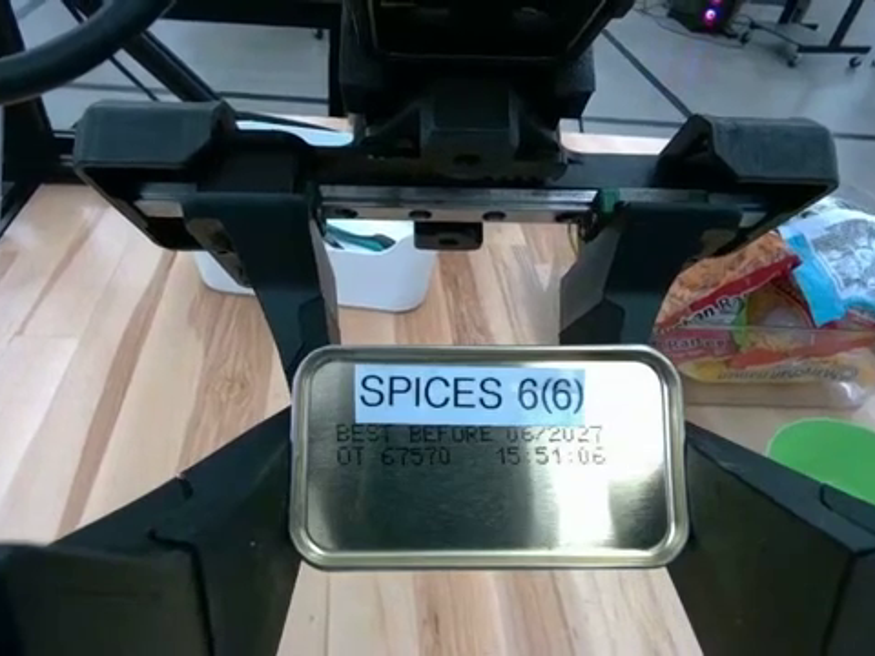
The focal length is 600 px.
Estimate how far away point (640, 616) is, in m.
0.309
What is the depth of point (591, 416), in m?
0.090
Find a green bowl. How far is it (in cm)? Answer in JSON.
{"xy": [848, 456], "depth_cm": 36.4}
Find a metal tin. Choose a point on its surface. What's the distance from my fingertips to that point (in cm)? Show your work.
Where the fingertips would meet: pixel (482, 433), depth: about 10.9 cm
Metal tin: pixel (427, 491), depth: about 8.6 cm
Ahead = object depth - fingertip depth = 8.6 - 10.9 = -2.3 cm
Right of the fingertips: about -1.0 cm
Down from the fingertips: about 0.5 cm
Total distance = sqrt(ahead^2 + right^2 + down^2) = sqrt((-2.3)^2 + (-1.0)^2 + 0.5^2) = 2.6 cm
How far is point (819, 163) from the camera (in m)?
0.141
